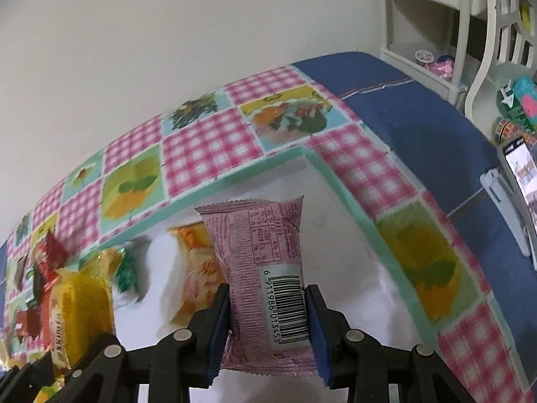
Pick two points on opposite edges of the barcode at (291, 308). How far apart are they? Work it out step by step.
Actual size ≈ 1.3 cm
Edge pixels: (275, 311), (305, 306)
Size in the image = sqrt((305 - 275)^2 + (311 - 306)^2) = 30 px
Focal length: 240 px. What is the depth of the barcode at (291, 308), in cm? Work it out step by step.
Distance from the camera = focal length * actual size / size in the image = 240 * 1.3 / 30 = 10.4 cm
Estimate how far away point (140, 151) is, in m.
0.33
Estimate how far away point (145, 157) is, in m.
0.32
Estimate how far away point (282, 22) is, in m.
0.32
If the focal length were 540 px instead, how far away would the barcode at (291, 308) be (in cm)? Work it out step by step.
Distance from the camera = focal length * actual size / size in the image = 540 * 1.3 / 30 = 23.4 cm
